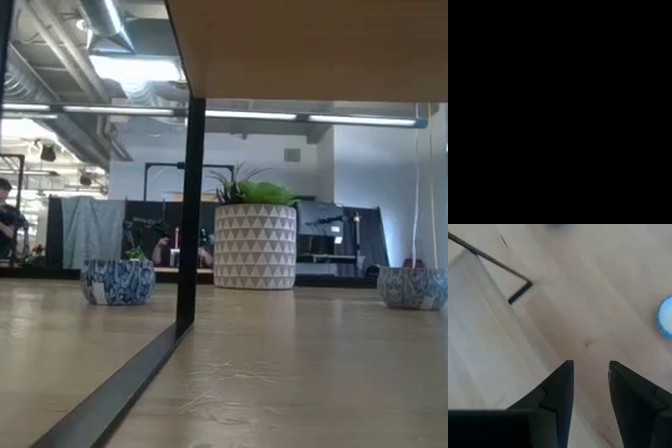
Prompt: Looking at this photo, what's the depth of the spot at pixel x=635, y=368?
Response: around 30.1 cm

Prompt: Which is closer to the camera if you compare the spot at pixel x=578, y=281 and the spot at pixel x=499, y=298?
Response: the spot at pixel x=499, y=298

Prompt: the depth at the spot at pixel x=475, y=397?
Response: around 21.7 cm

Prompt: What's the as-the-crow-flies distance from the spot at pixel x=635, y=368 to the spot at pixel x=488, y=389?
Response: around 20.8 cm

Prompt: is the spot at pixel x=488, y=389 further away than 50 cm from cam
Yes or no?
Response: no

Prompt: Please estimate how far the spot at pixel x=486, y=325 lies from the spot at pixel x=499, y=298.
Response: around 3.1 cm

